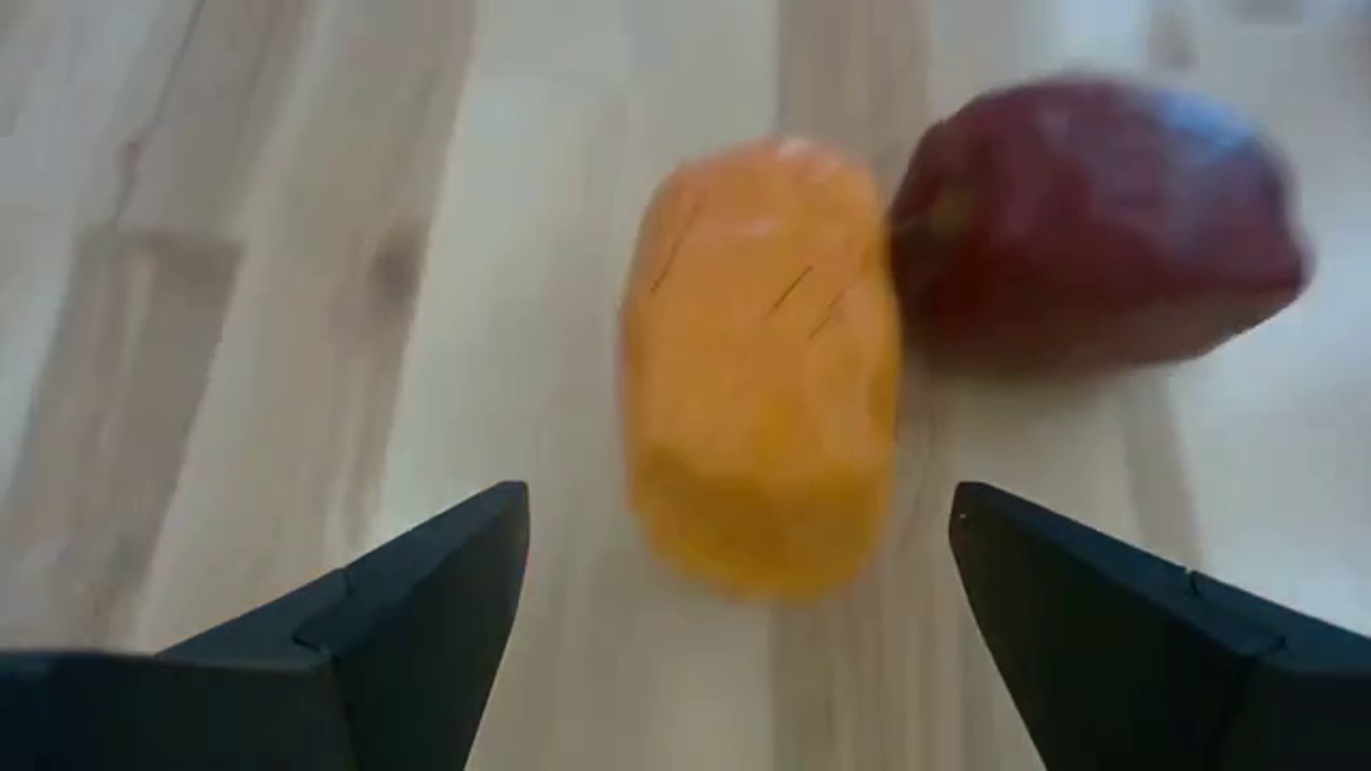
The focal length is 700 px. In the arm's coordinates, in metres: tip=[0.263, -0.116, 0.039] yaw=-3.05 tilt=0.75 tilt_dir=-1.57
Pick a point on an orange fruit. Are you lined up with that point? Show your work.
Orange fruit: at (761, 365)
Going straight down, the gripper lands at: (748, 522)
Error right in the image ≈ 0.002 m
Error up in the image ≈ 0.025 m
Image right, in the arm's axes = (cos(yaw), sin(yaw)) = (cos(-3.05), sin(-3.05)) = (-0.996, -0.091)
Image up, in the arm's axes = (-sin(yaw), cos(yaw)) = (0.091, -0.996)
Move = error right × image right + error up × image up = 0.002 × (-0.996, -0.091) + 0.025 × (0.091, -0.996) = (0.000, -0.025) m
Goal = tip + move = (0.263, -0.116) + (0.000, -0.025) = (0.263, -0.141) m
Distance to move = √(0.000² + (-0.025)²) = 0.025 m
Lined up (within 0.02 m)? 0.025 ≥ 0.02, so no
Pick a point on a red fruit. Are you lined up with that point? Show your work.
Red fruit: at (1093, 215)
Going straight down, the gripper lands at: (748, 522)
Error right in the image ≈ 0.064 m
Error up in the image ≈ 0.054 m
Image right, in the arm's axes = (cos(yaw), sin(yaw)) = (cos(-3.05), sin(-3.05)) = (-0.996, -0.091)
Image up, in the arm's axes = (-sin(yaw), cos(yaw)) = (0.091, -0.996)
Move = error right × image right + error up × image up = 0.064 × (-0.996, -0.091) + 0.054 × (0.091, -0.996) = (-0.059, -0.060) m
Goal = tip + move = (0.263, -0.116) + (-0.059, -0.060) = (0.204, -0.176) m
Distance to move = √((-0.059)² + (-0.060)²) = 0.084 m
Lined up (within 0.02 m)? 0.084 ≥ 0.02, so no
